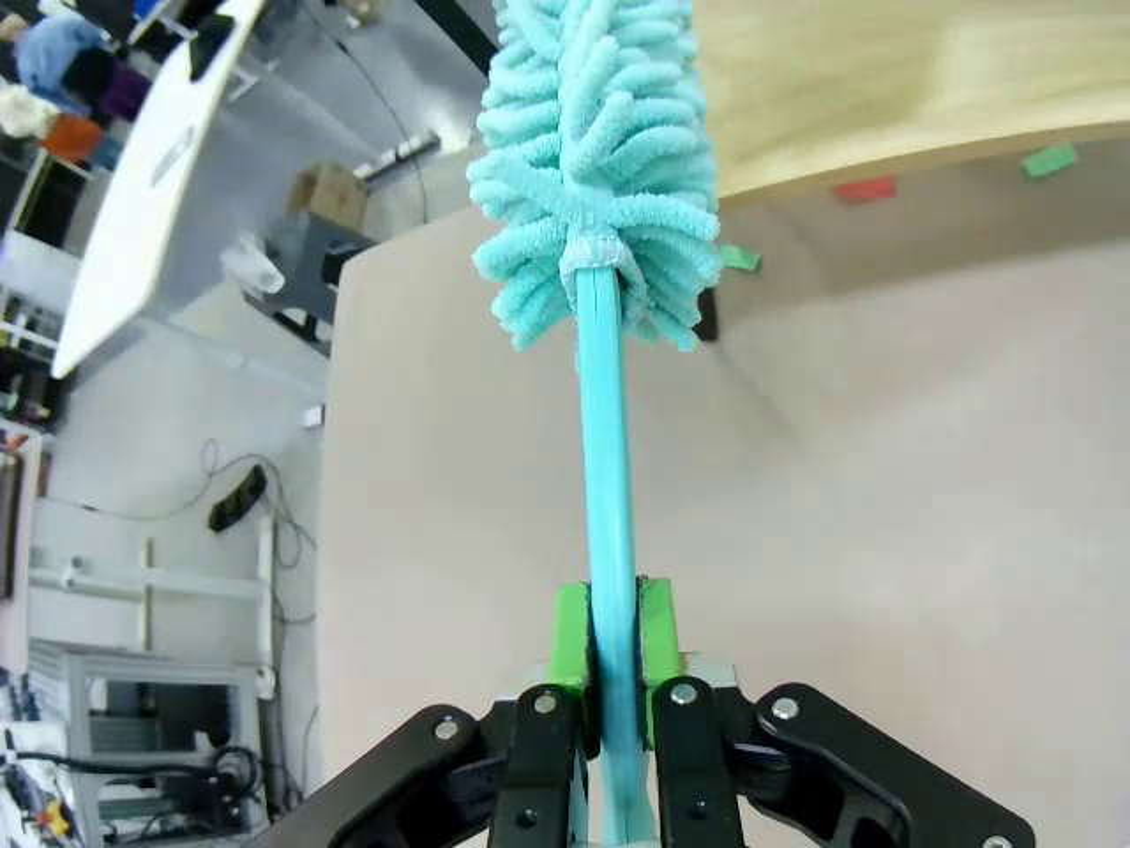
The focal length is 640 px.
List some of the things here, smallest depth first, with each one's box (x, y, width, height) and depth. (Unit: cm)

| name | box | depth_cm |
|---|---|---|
| green tape | [639, 578, 46, 169] | 11.6 |
| green tape | [549, 583, 41, 111] | 11.8 |
| wooden board | [694, 0, 436, 201] | 28.8 |
| green tape | [1022, 145, 57, 33] | 35.6 |
| white table | [318, 147, 812, 701] | 37.4 |
| green tape | [720, 244, 41, 30] | 46.0 |
| white table | [53, 0, 212, 378] | 113.2 |
| gray metal frame | [28, 641, 235, 207] | 119.2 |
| white plastic bag | [221, 231, 63, 66] | 154.2 |
| gray metal frame | [244, 210, 132, 147] | 162.5 |
| cardboard box | [288, 163, 79, 68] | 203.9 |
| black power strip | [208, 463, 60, 71] | 205.0 |

